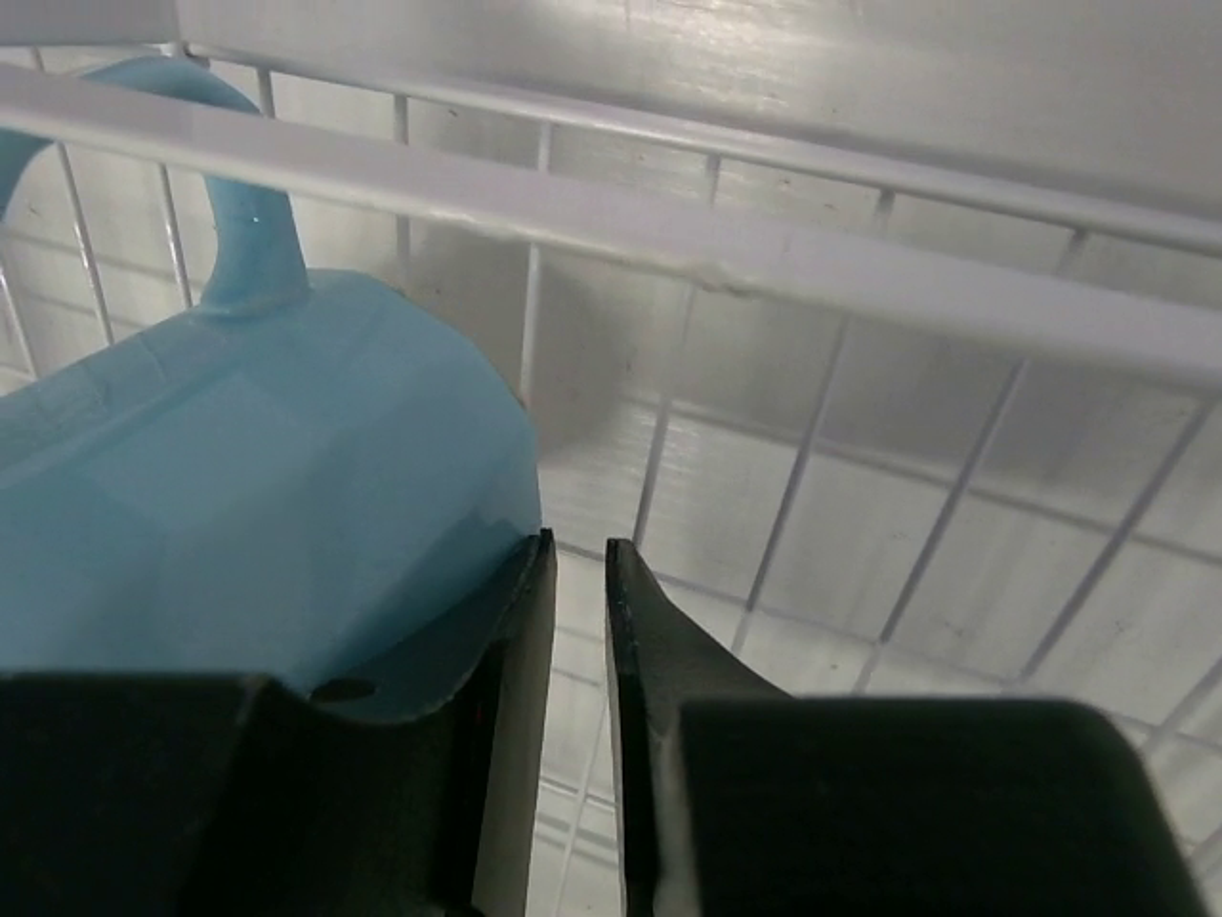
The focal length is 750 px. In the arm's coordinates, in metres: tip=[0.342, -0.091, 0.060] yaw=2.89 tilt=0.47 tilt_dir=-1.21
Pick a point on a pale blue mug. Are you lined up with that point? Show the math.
Pale blue mug: at (264, 486)
Going straight down, the gripper lands at: (644, 437)
Offset right in the image ≈ -0.029 m
Offset up in the image ≈ 0.036 m (measured parallel to the ground, though from here the point appears below the landing spot)
Image right, in the arm's axes = (cos(yaw), sin(yaw)) = (cos(2.89), sin(2.89)) = (-0.969, 0.249)
Image up, in the arm's axes = (-sin(yaw), cos(yaw)) = (-0.249, -0.969)
Move = offset right × image right + offset up × image up = -0.029 × (-0.969, 0.249) + 0.036 × (-0.249, -0.969) = (0.019, -0.042) m
New position = tip + move = (0.342, -0.091) + (0.019, -0.042) = (0.361, -0.133) m
Distance to move = √(0.019² + (-0.042)²) = 0.046 m
Lined up (within 0.02 m)? 0.046 ≥ 0.02, so no
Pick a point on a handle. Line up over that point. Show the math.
Handle: at (260, 268)
Going straight down, the gripper lands at: (644, 437)
Offset right in the image ≈ -0.052 m
Offset up in the image ≈ 0.056 m
Image right, in the arm's axes = (cos(yaw), sin(yaw)) = (cos(2.89), sin(2.89)) = (-0.969, 0.249)
Image up, in the arm's axes = (-sin(yaw), cos(yaw)) = (-0.249, -0.969)
Move = offset right × image right + offset up × image up = -0.052 × (-0.969, 0.249) + 0.056 × (-0.249, -0.969) = (0.036, -0.067) m
New position = tip + move = (0.342, -0.091) + (0.036, -0.067) = (0.378, -0.158) m
Distance to move = √(0.036² + (-0.067)²) = 0.076 m
Lined up already (within 0.02 m)? 0.076 ≥ 0.02, so no
